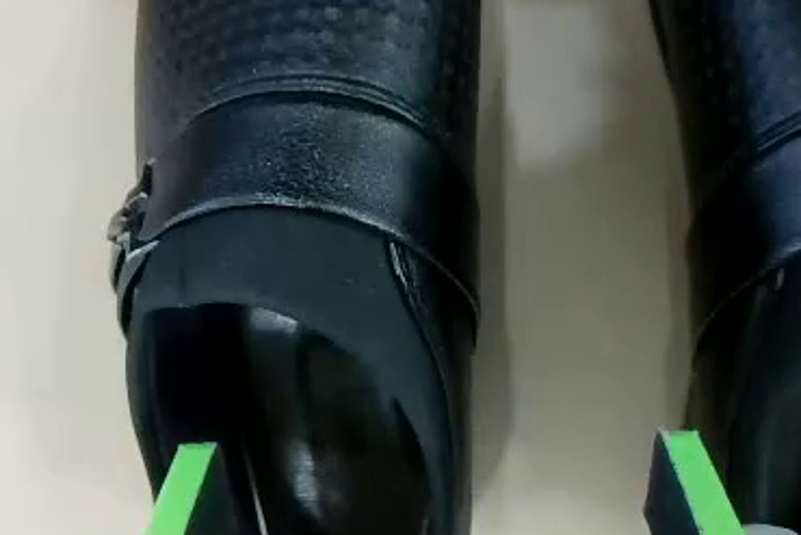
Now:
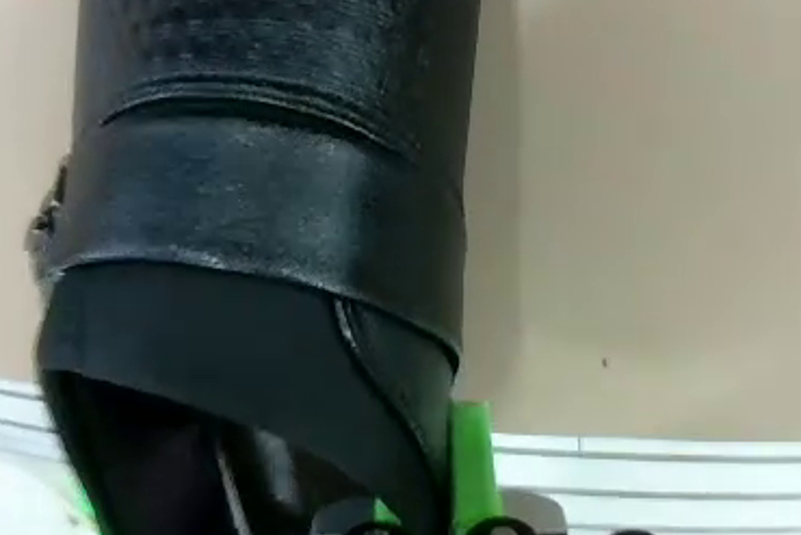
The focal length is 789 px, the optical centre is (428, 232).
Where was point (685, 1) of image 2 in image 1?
[148, 492]
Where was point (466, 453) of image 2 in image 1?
on the gripper
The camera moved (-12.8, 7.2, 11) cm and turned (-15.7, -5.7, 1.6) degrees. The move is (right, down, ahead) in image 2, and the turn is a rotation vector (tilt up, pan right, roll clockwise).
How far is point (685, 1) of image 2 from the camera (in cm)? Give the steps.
In image 1: (148, 492)
Lens distortion: too large to triangulate
Depth ≈ 16.7 cm
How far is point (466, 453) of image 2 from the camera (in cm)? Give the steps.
In image 1: it moves with the camera, so can't triangulate
Depth ≈ 12.8 cm
